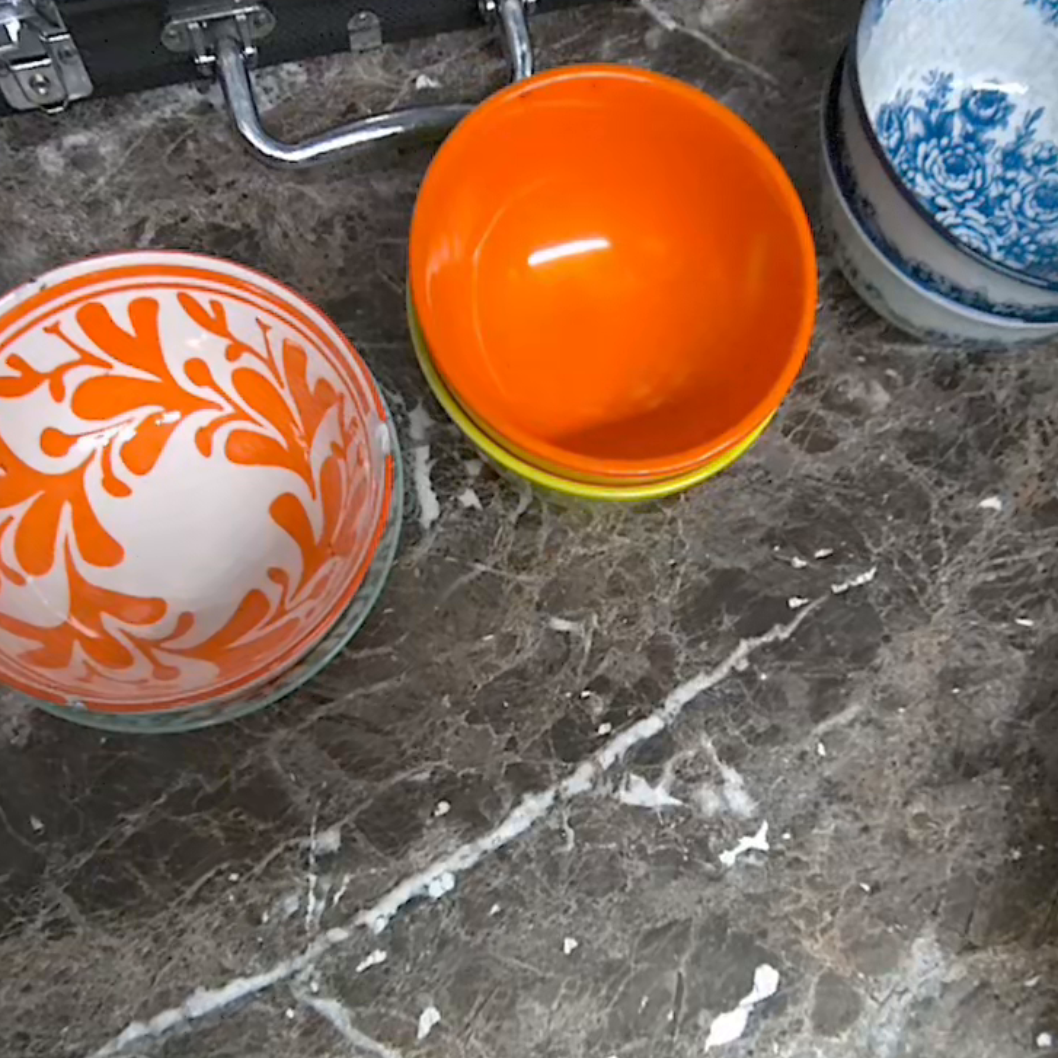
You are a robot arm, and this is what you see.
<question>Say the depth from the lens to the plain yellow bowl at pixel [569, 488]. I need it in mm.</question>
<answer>approximately 263 millimeters</answer>
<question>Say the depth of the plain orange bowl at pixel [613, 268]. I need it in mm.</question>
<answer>approximately 300 millimeters</answer>
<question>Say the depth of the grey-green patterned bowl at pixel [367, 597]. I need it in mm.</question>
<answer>approximately 241 millimeters</answer>
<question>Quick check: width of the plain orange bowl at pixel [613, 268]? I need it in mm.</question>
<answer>approximately 110 millimeters</answer>
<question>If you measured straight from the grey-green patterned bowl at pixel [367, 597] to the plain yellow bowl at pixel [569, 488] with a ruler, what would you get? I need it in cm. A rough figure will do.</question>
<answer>approximately 6 centimeters</answer>
